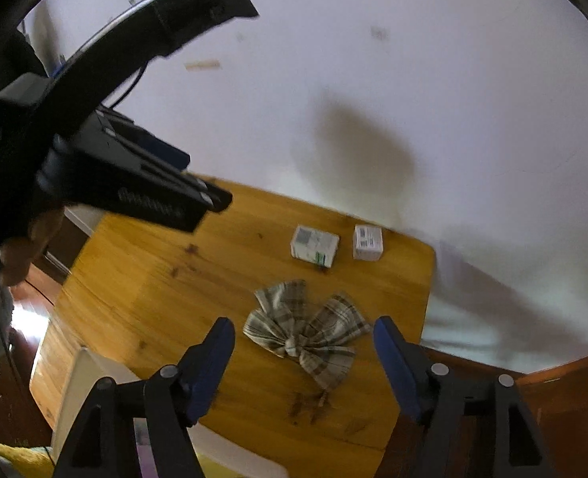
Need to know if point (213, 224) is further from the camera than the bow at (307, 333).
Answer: yes
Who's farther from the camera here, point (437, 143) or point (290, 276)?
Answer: point (290, 276)
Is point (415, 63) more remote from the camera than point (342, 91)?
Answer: no
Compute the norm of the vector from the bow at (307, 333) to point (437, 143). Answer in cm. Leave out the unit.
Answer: 28.6
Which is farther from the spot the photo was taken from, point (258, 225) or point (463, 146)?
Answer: point (258, 225)
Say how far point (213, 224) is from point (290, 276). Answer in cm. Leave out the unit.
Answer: 16.4
